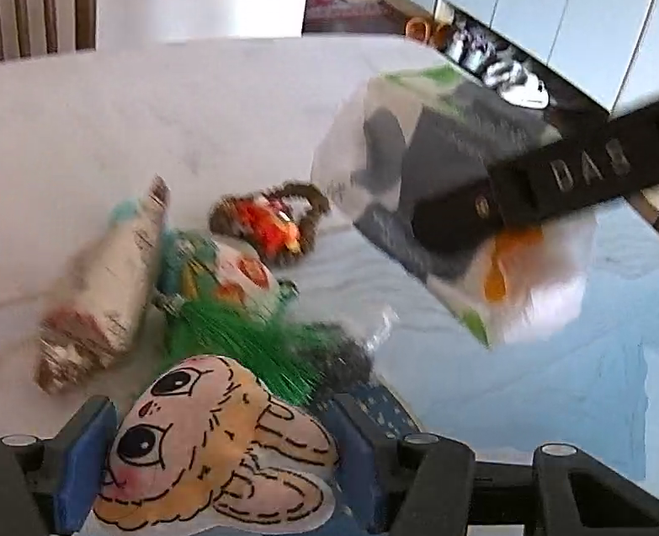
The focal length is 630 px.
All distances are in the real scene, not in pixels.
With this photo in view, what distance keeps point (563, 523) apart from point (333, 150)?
206 mm

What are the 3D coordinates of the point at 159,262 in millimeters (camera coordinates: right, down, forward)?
(-85, -3, 308)

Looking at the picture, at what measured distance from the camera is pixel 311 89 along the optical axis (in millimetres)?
552

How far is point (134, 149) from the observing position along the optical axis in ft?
1.453

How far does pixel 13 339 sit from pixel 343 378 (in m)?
0.174

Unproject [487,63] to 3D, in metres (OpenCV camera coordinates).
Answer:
(0.678, -0.832, 2.474)

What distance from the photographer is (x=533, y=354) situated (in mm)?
370

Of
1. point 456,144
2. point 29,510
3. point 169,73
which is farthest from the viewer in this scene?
point 169,73

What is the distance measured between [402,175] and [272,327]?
9.9 centimetres

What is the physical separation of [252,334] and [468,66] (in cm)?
243.1

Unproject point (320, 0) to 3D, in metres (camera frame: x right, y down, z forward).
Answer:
(-0.011, -1.259, 2.804)

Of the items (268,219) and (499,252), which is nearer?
(499,252)

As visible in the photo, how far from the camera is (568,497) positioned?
82 mm

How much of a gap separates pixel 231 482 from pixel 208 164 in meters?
0.351

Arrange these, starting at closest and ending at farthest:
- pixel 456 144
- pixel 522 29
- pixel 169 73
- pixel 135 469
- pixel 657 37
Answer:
pixel 135 469
pixel 456 144
pixel 169 73
pixel 657 37
pixel 522 29

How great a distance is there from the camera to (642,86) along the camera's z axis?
192.7cm

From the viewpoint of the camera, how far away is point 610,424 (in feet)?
1.122

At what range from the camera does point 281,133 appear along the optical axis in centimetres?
49.2

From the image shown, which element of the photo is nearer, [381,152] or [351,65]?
[381,152]

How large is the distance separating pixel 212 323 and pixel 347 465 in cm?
17.1

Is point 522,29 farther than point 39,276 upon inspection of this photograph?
Yes

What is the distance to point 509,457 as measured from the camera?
314mm

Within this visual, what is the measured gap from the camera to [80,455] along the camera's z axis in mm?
106
